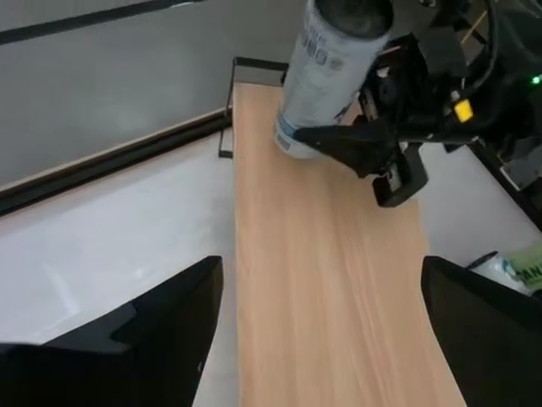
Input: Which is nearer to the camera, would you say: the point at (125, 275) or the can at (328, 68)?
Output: The can at (328, 68).
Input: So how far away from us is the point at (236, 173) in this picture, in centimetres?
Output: About 35.4 centimetres.
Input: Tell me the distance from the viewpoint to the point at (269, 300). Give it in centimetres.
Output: About 30.4 centimetres.
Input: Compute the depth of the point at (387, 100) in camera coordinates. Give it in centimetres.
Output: About 30.7 centimetres.
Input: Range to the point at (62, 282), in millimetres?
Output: About 414 millimetres.
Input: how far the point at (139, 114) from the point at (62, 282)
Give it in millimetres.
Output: About 1218 millimetres.
